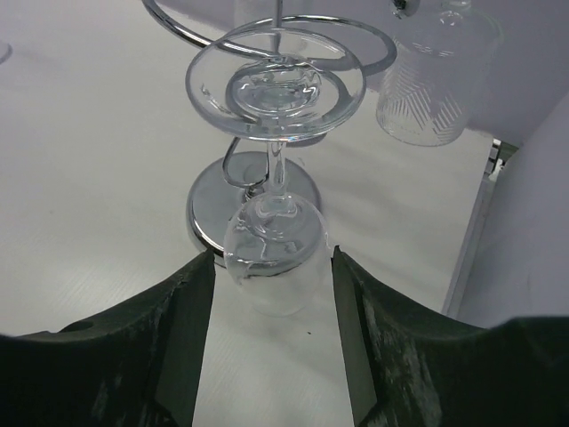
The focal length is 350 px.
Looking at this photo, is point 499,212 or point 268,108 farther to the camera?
point 499,212

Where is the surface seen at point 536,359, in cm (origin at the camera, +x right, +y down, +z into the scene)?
(2.4, 1.4, 3.3)

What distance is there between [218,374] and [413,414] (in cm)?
27.0

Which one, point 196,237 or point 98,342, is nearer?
point 98,342

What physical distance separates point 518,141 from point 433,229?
210 millimetres

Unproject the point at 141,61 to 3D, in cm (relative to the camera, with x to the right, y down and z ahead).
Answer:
(-21.7, -22.9, 51.6)

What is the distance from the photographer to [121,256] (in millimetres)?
350

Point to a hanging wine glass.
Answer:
[276, 245]

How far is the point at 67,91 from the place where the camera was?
18.61 inches

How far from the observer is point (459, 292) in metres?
0.367

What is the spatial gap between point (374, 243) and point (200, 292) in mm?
284

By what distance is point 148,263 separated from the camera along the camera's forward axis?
34.9cm

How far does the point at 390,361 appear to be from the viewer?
6.8cm

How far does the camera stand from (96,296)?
12.88 inches

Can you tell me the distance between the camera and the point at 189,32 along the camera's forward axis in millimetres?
157

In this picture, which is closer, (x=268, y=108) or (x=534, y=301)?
(x=268, y=108)

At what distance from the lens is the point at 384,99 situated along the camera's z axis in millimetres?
250

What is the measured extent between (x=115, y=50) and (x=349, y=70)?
51.7cm

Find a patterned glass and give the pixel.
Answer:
(436, 80)
